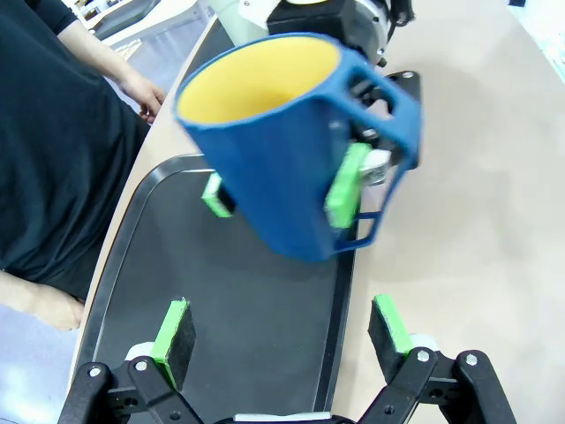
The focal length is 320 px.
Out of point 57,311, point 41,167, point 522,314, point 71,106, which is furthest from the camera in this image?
point 57,311

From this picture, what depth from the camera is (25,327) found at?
4.958 feet

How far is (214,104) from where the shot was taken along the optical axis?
0.520 ft

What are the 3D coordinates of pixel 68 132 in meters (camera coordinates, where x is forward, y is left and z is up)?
(0.359, 0.291, 0.118)

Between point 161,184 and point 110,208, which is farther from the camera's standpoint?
point 110,208

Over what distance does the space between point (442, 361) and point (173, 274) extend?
0.878 ft

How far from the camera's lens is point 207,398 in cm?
23.5

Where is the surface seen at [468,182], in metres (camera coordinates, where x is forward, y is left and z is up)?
(0.261, -0.174, 0.033)

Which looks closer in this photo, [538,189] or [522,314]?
[522,314]

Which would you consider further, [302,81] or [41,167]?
[41,167]

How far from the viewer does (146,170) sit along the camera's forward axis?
15.71 inches

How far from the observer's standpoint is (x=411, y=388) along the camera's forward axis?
0.079m

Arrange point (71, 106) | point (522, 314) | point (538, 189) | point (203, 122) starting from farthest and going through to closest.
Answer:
point (71, 106) > point (538, 189) > point (522, 314) > point (203, 122)

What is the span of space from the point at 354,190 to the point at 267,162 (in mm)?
48

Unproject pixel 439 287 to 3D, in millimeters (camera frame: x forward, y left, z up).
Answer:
(229, -125, -55)

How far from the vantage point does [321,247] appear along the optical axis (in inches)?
7.35

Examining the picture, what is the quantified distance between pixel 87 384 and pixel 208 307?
0.196m

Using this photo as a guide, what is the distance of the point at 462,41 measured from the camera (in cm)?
35.3

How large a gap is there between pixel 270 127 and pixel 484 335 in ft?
0.718

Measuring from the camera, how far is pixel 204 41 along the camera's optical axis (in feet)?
1.730

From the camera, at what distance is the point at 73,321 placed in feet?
1.374

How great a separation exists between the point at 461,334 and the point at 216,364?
19.9 cm

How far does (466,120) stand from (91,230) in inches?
19.82
